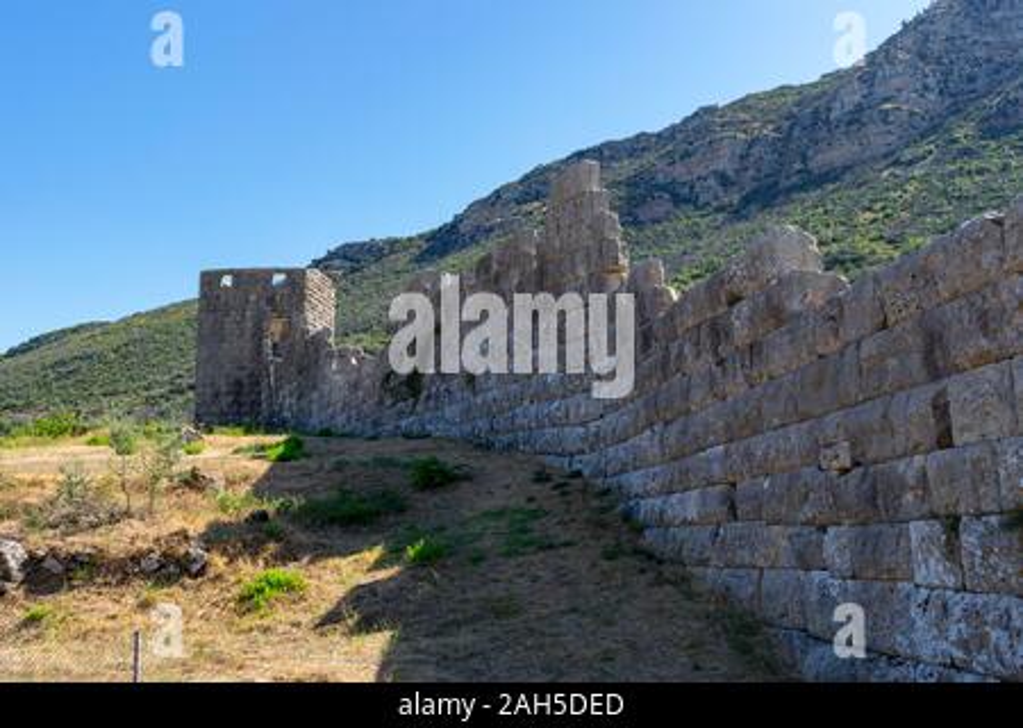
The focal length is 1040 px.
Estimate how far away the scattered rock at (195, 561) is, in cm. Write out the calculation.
Opposite edges: (196, 546), (196, 577)
Physical size: about 31.8 cm
Size in the image = 577 - 546 = 31 px
Distance = focal length * physical size / size in the image = 1040 * 31.8 / 31 = 1066.8 cm
